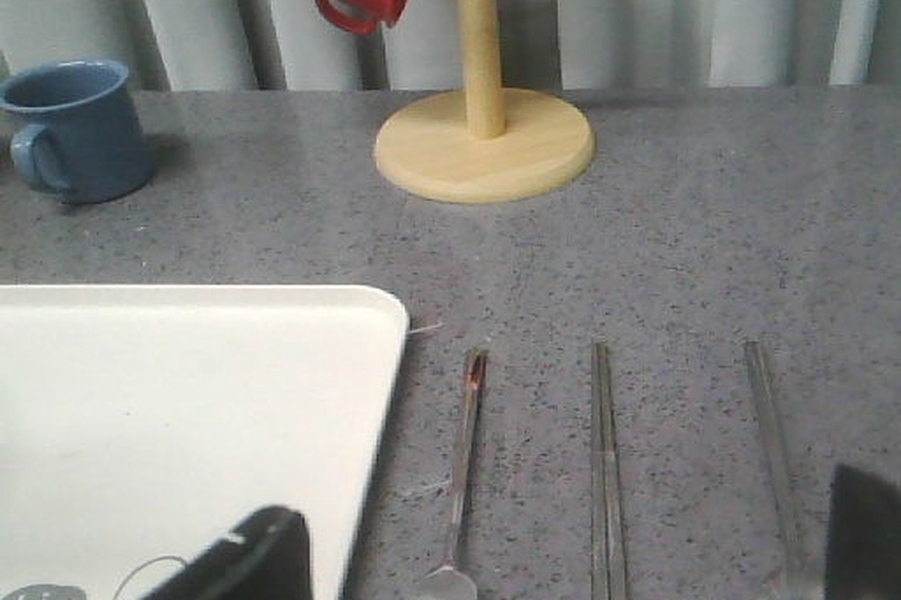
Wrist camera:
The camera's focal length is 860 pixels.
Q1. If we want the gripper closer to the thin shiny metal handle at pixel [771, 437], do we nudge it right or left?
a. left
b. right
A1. b

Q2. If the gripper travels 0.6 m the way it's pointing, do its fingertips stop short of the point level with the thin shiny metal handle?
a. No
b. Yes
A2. a

